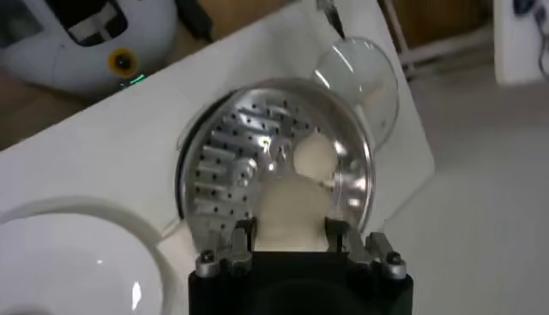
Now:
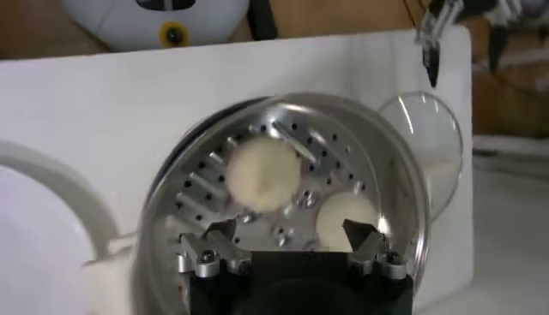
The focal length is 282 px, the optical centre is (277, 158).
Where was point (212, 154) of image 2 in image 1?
[205, 147]
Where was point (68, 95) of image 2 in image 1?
[80, 146]
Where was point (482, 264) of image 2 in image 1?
[443, 155]
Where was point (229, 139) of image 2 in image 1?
[212, 132]
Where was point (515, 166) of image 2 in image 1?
[456, 64]
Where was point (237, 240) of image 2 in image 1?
[244, 198]
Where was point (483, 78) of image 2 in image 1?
out of view
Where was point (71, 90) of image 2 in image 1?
[80, 142]
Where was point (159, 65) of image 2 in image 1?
[136, 98]
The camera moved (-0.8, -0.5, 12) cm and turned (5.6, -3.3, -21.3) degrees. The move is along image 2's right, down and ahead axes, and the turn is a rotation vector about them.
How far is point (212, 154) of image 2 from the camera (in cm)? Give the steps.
Match in image 1: (205, 147)
Lens distortion: small
Without the rotation = (205, 147) rotated by (-5.6, 3.3, 21.3) degrees = (226, 152)
Parallax in x = 226 - 212 = 14 px
Pixels from centre = 226 - 277 = -51 px
Depth = (focal length * move right - pixels from centre * move ahead) / parallax = (282 * (-0.8) - (-51) * 12) / 14 = (-225.6 - (-612)) / 14 = 386.4 / 14 = 27.6 cm
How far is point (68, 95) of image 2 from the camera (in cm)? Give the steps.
Match in image 1: (80, 146)
Lens distortion: small
Without the rotation = (80, 146) rotated by (-5.6, 3.3, 21.3) degrees = (117, 108)
Parallax in x = 117 - 68 = 49 px
Pixels from centre = 117 - 277 = -160 px
Depth = (focal length * move right - pixels from centre * move ahead) / parallax = (282 * (-0.8) - (-160) * 12) / 49 = (-225.6 - (-1920)) / 49 = 1694.4 / 49 = 34.6 cm
